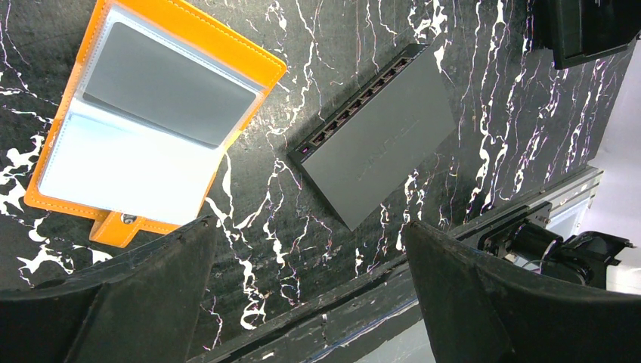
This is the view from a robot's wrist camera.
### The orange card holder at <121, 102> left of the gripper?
Yes

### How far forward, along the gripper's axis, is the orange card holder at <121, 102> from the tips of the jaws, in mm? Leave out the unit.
76

